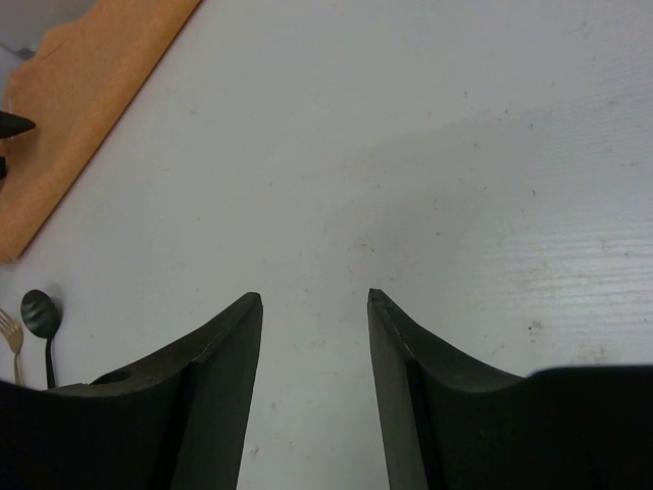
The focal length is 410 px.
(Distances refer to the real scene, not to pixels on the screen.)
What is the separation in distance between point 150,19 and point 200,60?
0.340 ft

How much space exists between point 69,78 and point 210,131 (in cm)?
29.1

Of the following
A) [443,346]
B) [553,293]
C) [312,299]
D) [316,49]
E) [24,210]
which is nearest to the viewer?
[443,346]

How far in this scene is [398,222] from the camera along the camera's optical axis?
0.27m

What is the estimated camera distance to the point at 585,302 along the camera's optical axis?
0.21 metres

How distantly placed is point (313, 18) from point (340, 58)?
58mm

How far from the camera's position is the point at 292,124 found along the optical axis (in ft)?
1.11

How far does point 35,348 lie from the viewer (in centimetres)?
43.2

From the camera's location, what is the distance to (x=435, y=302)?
246 mm

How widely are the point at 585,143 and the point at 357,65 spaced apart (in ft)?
0.58

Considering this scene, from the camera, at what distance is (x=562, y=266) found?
0.716 feet

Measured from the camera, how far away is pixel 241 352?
115 millimetres

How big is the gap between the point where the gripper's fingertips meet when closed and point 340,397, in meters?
0.13

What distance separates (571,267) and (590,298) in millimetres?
18

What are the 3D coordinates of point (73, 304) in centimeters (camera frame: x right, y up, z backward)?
(-26.7, -5.9, -41.9)

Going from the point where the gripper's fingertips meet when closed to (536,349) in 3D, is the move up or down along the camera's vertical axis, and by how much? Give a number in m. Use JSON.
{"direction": "down", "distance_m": 0.035}

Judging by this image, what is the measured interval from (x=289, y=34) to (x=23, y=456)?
1.283ft

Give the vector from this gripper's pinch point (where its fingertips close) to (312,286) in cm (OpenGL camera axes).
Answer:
(-0.6, -0.8, -14.0)

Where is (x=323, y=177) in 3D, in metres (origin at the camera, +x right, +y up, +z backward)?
(-0.003, 0.054, -0.309)

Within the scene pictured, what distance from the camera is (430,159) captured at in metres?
0.27

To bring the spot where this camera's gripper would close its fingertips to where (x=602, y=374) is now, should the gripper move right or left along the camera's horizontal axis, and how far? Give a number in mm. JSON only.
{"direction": "right", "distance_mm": 28}

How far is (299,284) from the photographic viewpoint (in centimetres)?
29.4

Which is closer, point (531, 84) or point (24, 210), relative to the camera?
point (531, 84)

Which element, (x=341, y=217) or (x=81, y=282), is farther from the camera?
(x=81, y=282)

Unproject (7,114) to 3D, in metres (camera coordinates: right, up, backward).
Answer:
(-0.397, 0.165, -0.493)

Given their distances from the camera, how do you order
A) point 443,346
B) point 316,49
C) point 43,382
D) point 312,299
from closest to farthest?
point 443,346
point 312,299
point 316,49
point 43,382

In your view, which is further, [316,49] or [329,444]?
[316,49]
